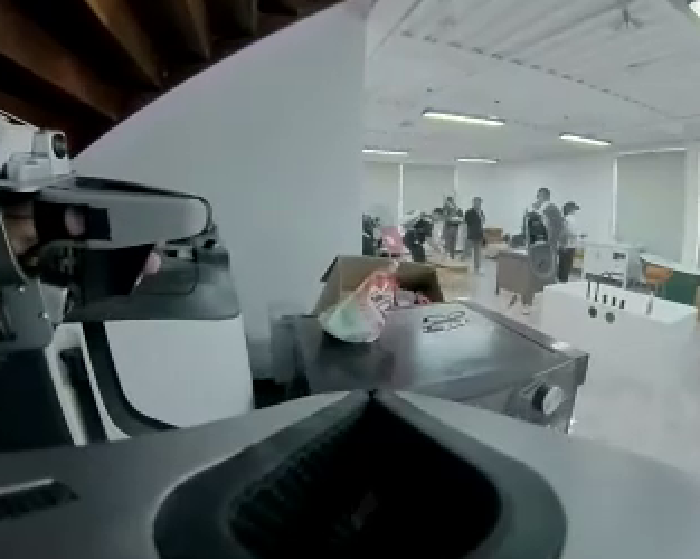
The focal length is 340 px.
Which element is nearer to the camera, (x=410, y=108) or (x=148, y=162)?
(x=148, y=162)

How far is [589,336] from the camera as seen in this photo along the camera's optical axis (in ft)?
9.882

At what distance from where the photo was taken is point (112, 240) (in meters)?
0.186

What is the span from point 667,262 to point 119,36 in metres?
6.365

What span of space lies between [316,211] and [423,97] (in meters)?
3.044

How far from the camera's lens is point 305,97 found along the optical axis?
1794mm

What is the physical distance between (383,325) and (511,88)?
382.8 cm

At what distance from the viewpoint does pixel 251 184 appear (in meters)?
1.829

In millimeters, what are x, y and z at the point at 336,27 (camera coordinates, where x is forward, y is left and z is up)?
(1730, 103, 1530)

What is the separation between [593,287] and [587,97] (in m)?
2.357

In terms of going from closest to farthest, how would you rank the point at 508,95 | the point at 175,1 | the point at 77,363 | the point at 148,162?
the point at 77,363
the point at 175,1
the point at 148,162
the point at 508,95

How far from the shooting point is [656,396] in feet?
7.080

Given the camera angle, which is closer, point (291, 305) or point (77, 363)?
point (77, 363)

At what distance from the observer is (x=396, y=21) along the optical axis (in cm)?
180.0

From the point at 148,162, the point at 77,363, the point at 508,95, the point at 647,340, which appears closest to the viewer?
the point at 77,363

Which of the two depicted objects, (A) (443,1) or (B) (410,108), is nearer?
(A) (443,1)

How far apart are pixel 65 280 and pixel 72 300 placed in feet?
0.061

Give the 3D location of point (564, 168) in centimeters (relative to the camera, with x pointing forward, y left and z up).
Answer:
(486.9, -363.0, 178.7)

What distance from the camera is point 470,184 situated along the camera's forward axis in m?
5.731

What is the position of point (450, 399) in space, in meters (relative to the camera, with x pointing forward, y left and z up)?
(0.627, -0.189, -0.232)

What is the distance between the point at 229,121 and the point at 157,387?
61.44 inches

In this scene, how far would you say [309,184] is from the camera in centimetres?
193.4

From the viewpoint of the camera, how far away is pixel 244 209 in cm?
185.0
